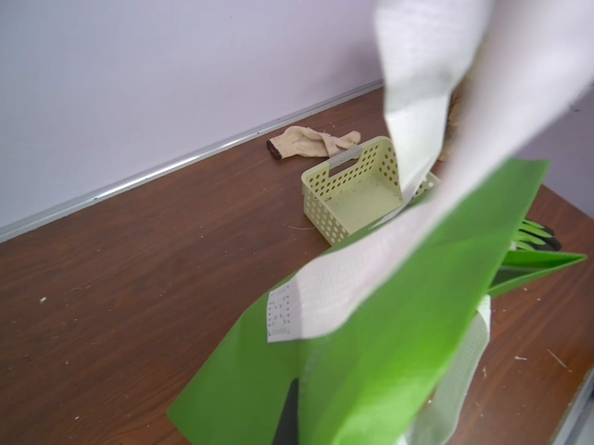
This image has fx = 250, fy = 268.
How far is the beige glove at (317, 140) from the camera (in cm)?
57.7
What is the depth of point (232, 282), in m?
0.406
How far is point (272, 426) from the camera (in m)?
0.105
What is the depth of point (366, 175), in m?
0.537
